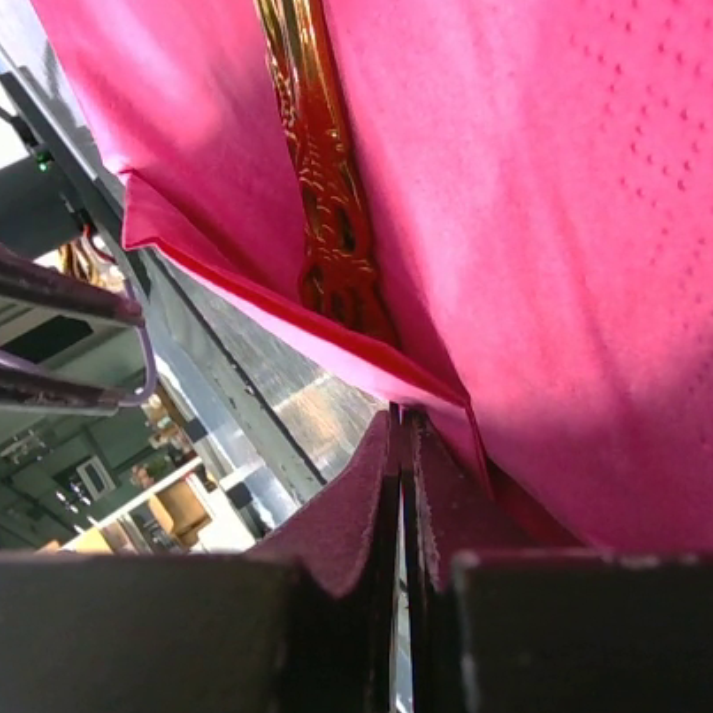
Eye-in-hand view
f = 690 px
Q1. Which side would I find the pink sheet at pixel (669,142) on relative to my fingers, left or right?
A1. The answer is right.

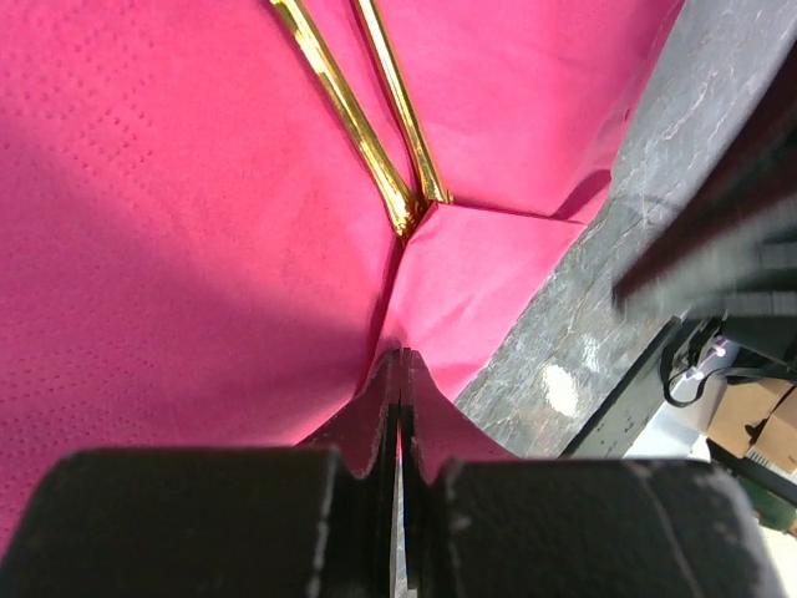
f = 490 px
Q2. Which side would I find the pink sheet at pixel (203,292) on relative to my fingers, left or right?
A2. The answer is left.

